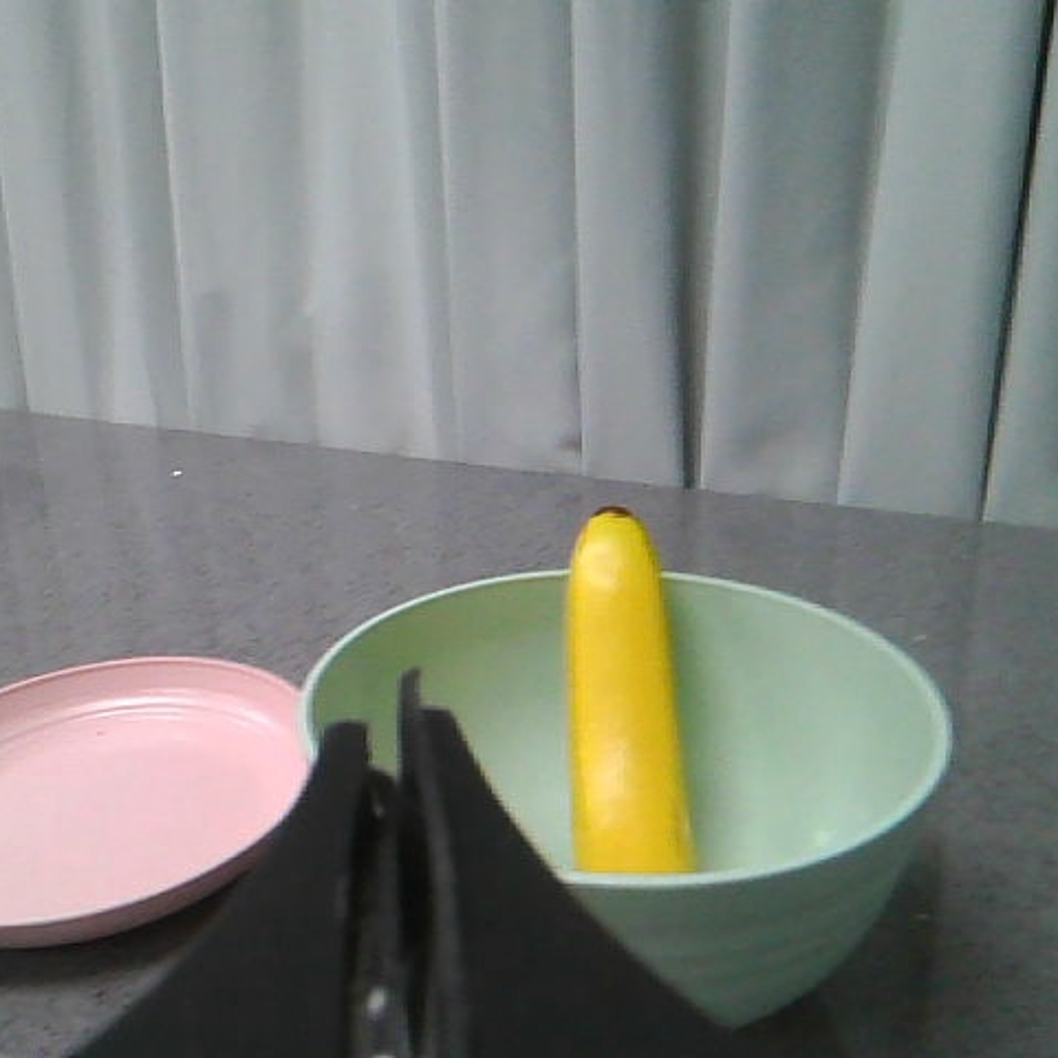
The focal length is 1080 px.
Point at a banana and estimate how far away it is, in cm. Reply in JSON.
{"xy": [627, 754], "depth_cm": 37.5}
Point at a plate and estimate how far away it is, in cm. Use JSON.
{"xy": [87, 799], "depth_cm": 48.6}
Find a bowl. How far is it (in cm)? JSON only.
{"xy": [816, 732], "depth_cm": 38.9}
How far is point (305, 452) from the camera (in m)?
1.022
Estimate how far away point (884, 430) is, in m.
0.755
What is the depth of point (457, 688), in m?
0.437
